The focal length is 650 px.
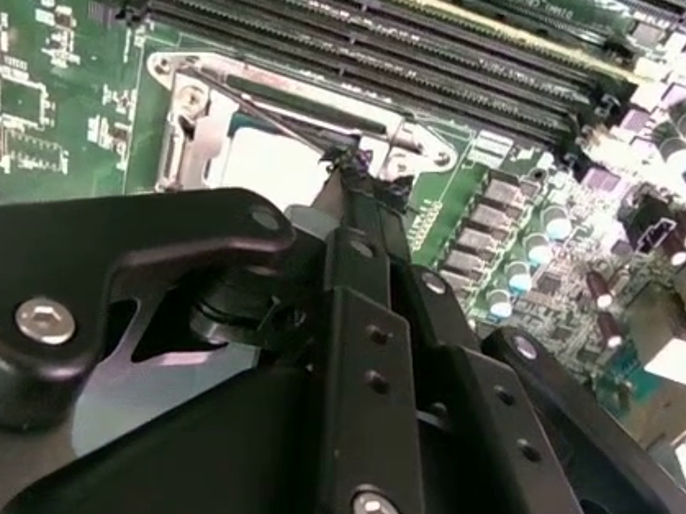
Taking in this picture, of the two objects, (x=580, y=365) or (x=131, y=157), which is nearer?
(x=131, y=157)

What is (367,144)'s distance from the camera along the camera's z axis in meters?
0.20

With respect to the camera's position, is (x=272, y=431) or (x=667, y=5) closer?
(x=272, y=431)

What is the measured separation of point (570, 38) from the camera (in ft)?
0.56

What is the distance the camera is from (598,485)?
9.9 centimetres

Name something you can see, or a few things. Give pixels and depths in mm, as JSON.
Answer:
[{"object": "lever rod", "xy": [277, 125], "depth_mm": 204}]

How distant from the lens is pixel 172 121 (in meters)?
0.20

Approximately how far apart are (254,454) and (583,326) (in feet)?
0.69

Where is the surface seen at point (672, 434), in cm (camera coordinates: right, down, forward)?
(12.0, 6.5, 24.3)

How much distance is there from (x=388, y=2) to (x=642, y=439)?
0.19m

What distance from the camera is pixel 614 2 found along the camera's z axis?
0.18 metres

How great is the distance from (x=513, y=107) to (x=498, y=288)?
0.07 m

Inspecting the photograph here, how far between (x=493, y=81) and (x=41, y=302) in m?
0.15

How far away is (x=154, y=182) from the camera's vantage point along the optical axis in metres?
0.23

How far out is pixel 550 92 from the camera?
19.7 centimetres

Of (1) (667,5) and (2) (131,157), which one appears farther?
(2) (131,157)

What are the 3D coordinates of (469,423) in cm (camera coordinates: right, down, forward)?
(1.7, 2.2, 8.8)

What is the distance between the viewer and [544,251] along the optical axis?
22.5 centimetres
